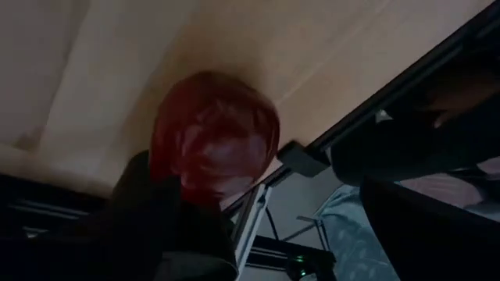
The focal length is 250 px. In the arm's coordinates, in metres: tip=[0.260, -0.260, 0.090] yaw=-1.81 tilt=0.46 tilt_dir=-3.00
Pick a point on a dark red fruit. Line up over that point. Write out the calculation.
Dark red fruit: at (215, 133)
Going straight down, the gripper lands at: (257, 128)
Error right in the image ~ -0.023 m
Error up in the image ~ 0.004 m
Image right, in the arm's axes = (cos(yaw), sin(yaw)) = (cos(-1.81), sin(-1.81)) = (-0.237, -0.972)
Image up, in the arm's axes = (-sin(yaw), cos(yaw)) = (0.972, -0.237)
Move = error right * image right + error up * image up = -0.023 * (-0.237, -0.972) + 0.004 * (0.972, -0.237) = (0.009, 0.021) m
New position = tip + move = (0.260, -0.260) + (0.009, 0.021) = (0.269, -0.239) m
Distance to move = sqrt(0.009**2 + 0.021**2) = 0.023 m
Lined up to begin with (within 0.02 m)? 0.023 >= 0.02, so no
